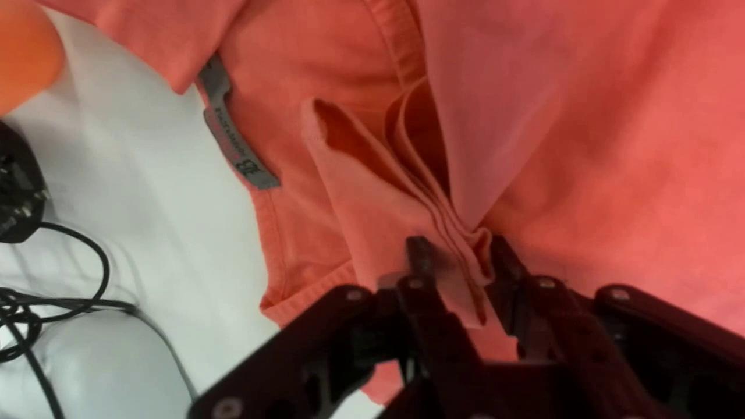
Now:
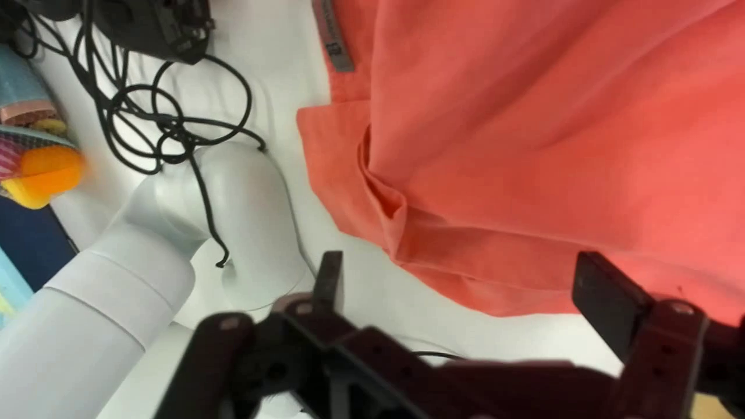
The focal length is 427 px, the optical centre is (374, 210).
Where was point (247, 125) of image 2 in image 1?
[107, 292]
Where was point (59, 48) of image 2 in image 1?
out of view
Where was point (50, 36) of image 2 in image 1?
out of view
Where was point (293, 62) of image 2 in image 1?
[152, 225]
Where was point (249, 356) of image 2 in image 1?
on the gripper
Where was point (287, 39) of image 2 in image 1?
[139, 202]
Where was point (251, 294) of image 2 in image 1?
out of view
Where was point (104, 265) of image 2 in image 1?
out of view
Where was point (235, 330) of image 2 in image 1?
on the gripper
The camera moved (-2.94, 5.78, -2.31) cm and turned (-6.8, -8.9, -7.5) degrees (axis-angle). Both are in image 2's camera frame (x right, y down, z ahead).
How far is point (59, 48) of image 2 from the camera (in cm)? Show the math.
In image 1: out of view, so can't triangulate
Depth by eye ≈ 35.5 cm
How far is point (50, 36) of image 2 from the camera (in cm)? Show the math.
In image 1: out of view, so can't triangulate
Depth by eye ≈ 35.2 cm
